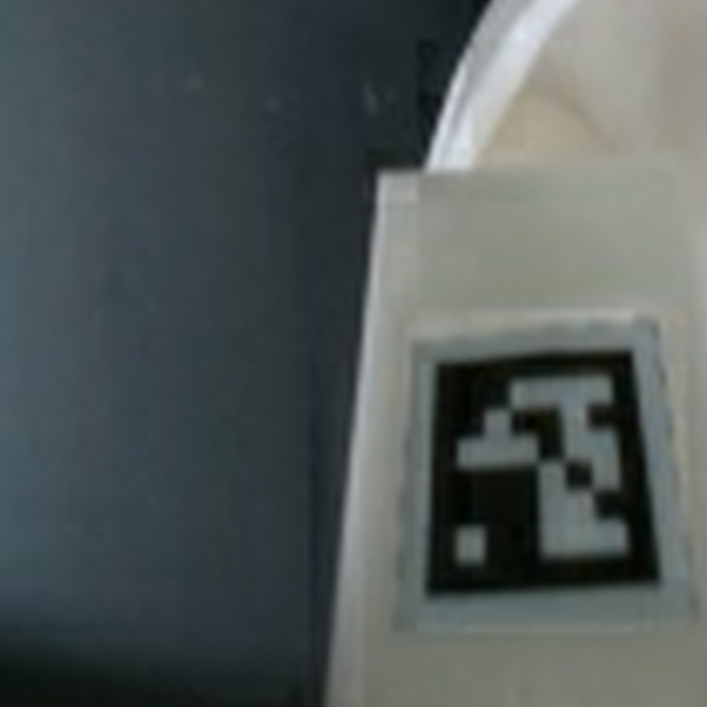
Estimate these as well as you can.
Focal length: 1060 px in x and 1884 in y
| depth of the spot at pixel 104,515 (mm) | 184 |
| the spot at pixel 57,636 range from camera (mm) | 189 |
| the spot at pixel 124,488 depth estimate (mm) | 183 |
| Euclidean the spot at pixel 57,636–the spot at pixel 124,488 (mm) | 20 |
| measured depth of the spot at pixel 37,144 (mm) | 174 |
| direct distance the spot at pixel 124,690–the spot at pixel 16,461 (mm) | 28 |
